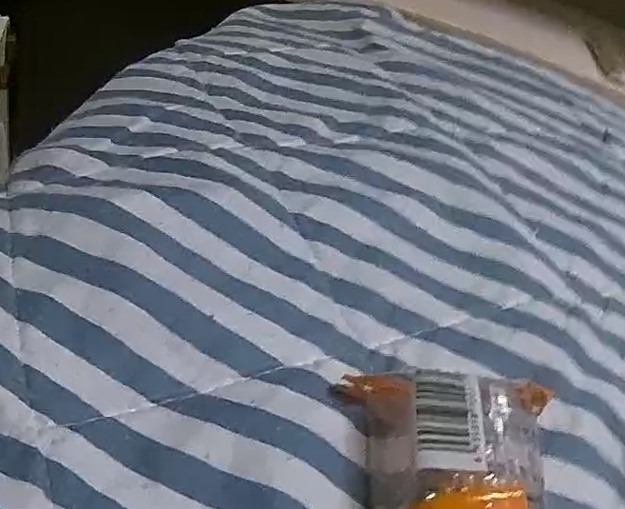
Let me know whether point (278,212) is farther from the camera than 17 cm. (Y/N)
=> Y.
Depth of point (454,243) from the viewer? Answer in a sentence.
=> The estimated depth of point (454,243) from the camera is 26.4 cm.
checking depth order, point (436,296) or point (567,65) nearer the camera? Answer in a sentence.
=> Of point (436,296) and point (567,65), the camera is closer to point (436,296).
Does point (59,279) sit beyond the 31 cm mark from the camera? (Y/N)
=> N.
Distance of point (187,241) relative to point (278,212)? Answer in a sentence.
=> The vector from point (278,212) to point (187,241) has a length of 3.8 cm.
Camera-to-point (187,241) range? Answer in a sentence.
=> As far as I can tell, point (187,241) is 23.2 cm from the camera.
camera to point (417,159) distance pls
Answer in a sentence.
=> The estimated depth of point (417,159) from the camera is 30.1 cm.
